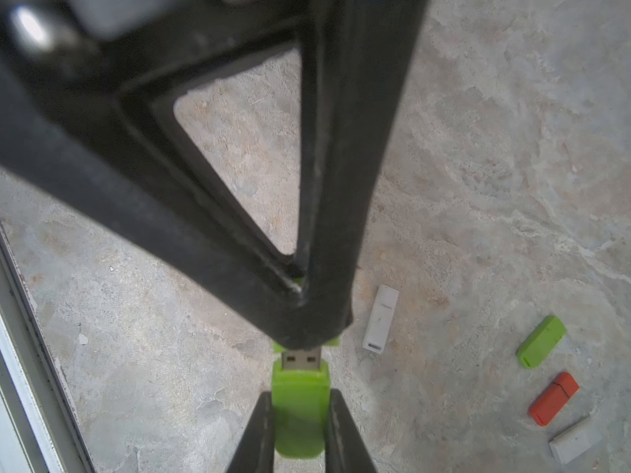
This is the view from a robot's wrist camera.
Q: Tell me the distance from the camera to pixel (590, 374). In cm, please.
A: Roughly 28.4 centimeters
Q: i need the depth for pixel (36, 297)
In cm, please.
A: Roughly 19.4 centimeters
Q: Tell me if pixel (273, 184) is nearer to the camera than 40 centimeters.
A: Yes
Q: Depth reading at pixel (336, 356) (cm)?
A: Roughly 23.5 centimeters
Q: What's the camera depth reading for pixel (603, 152) (cm)?
A: Roughly 32.8 centimeters
Q: Report the depth value at pixel (43, 293). In cm, please.
A: Roughly 19.5 centimeters
Q: How far into the scene is pixel (144, 277), counting from the camera (cm)?
A: Roughly 21.2 centimeters
